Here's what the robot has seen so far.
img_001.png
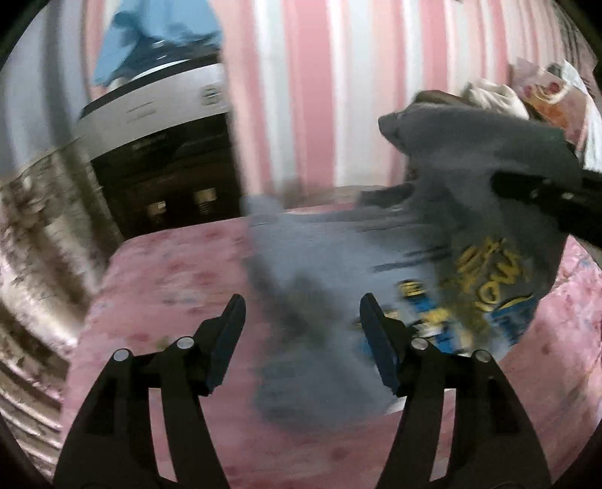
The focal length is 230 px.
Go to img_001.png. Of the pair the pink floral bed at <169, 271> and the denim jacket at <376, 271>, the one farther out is the pink floral bed.
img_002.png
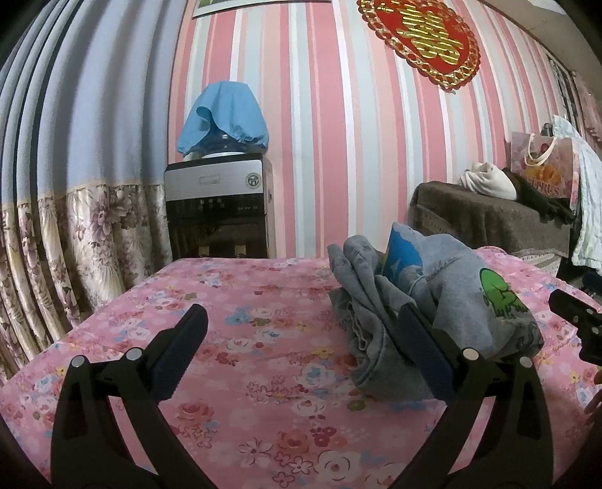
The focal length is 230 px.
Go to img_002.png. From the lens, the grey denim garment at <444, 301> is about 173 mm away.
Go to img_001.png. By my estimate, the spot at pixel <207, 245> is 342 mm from the camera.
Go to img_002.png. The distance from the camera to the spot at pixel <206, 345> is 262 mm.
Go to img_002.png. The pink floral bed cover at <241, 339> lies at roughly 279 mm from the camera.
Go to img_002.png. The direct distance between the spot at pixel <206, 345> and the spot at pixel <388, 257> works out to 263 mm.
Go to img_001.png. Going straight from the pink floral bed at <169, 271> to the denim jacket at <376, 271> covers 278 mm.
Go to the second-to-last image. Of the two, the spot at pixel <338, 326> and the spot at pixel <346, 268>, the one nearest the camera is the spot at pixel <338, 326>.
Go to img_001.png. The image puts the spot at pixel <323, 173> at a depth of 851 mm.
